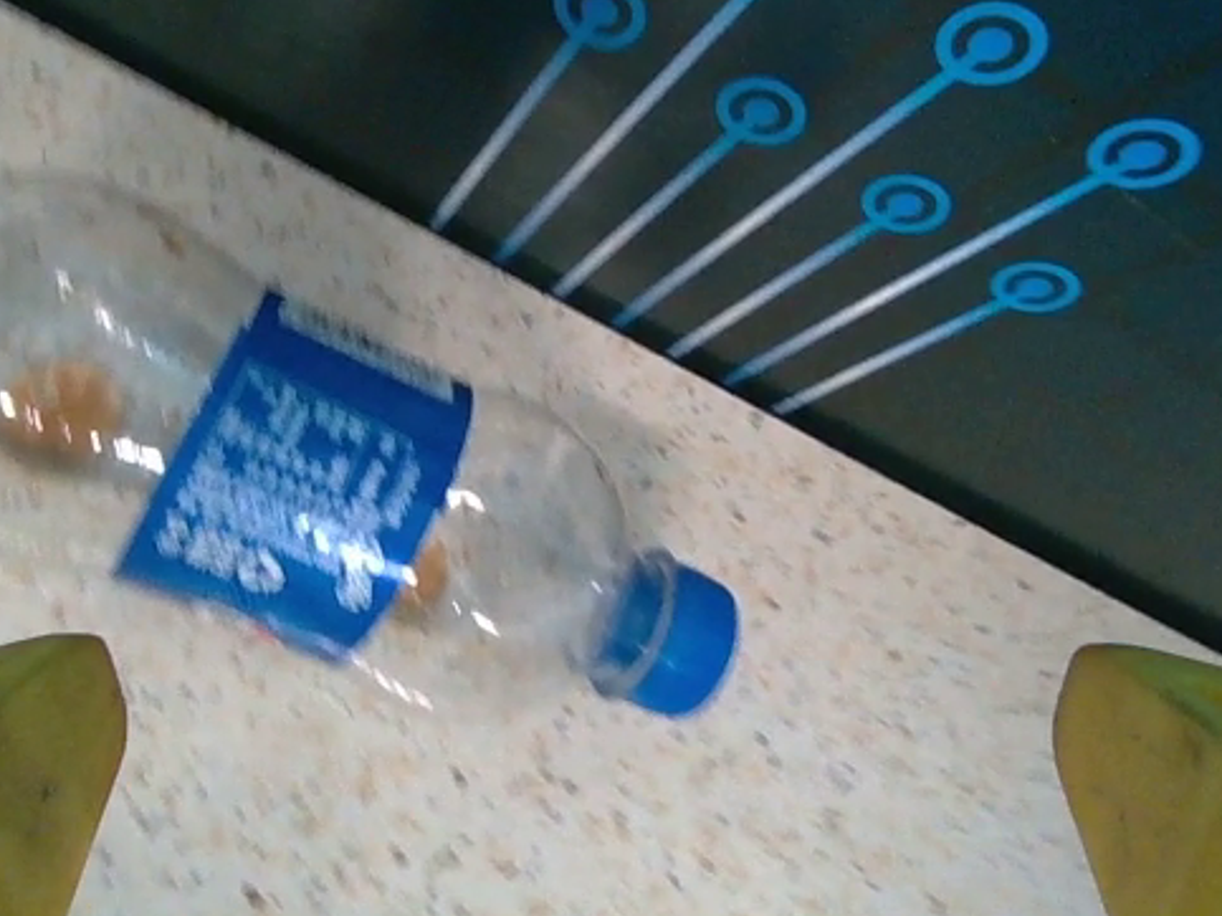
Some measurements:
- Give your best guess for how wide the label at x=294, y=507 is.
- 40 millimetres
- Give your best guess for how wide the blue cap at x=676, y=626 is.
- 24 millimetres
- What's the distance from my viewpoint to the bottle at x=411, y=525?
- 159 millimetres
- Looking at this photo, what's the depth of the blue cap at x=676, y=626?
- 195 millimetres
